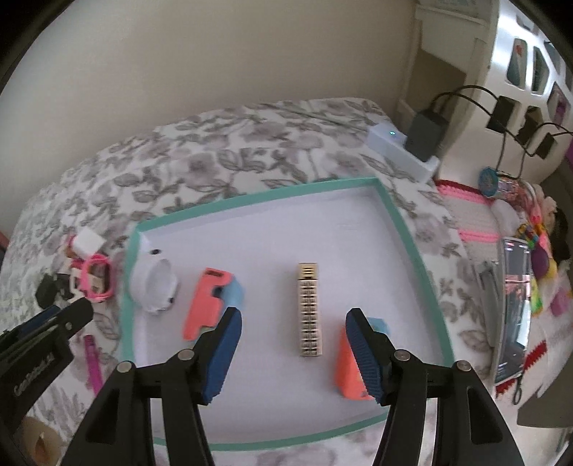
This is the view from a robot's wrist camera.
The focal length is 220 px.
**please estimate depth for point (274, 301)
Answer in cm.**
19.5

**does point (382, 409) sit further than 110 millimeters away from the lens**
Yes

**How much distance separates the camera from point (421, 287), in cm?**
18.0

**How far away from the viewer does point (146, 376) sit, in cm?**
5.9

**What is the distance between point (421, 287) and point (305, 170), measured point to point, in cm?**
20.0

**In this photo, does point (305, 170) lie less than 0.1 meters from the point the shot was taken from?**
No

